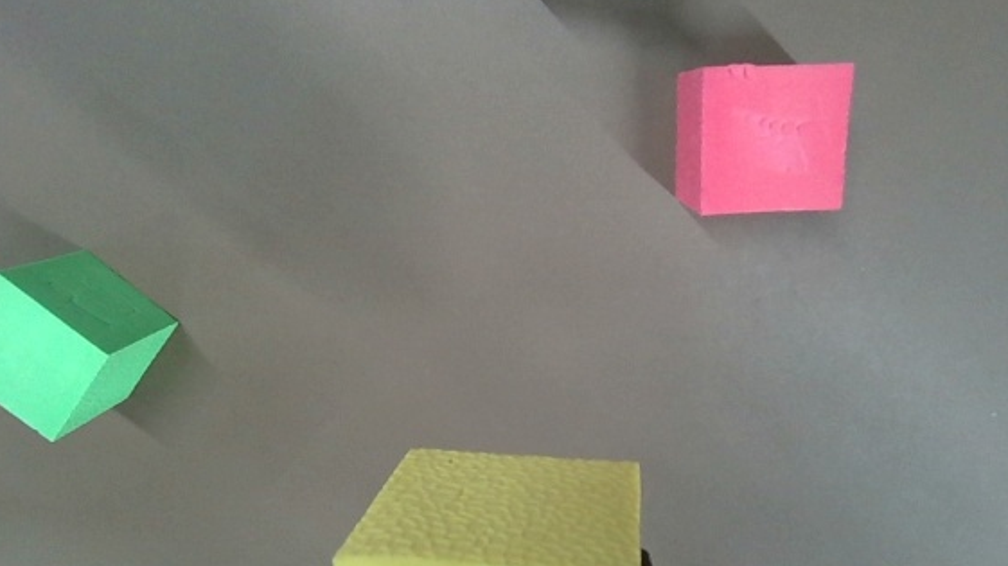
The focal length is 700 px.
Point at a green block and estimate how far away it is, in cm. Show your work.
Position in the image: (60, 333)
Opposite edges: (9, 410), (109, 267)
Size in the image = sqrt((109 - 9)**2 + (410 - 267)**2) = 174 px
True size ~ 8.5 cm
Distance = focal length * true size / size in the image = 700 * 8.5 / 174 = 34.2 cm
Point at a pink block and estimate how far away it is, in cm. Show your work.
Position in the image: (762, 130)
Opposite edges: (764, 66), (766, 210)
Size in the image = sqrt((766 - 764)**2 + (210 - 66)**2) = 144 px
True size ~ 5.8 cm
Distance = focal length * true size / size in the image = 700 * 5.8 / 144 = 28.2 cm
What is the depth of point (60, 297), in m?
0.331
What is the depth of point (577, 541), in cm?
13.4
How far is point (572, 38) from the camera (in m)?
0.332
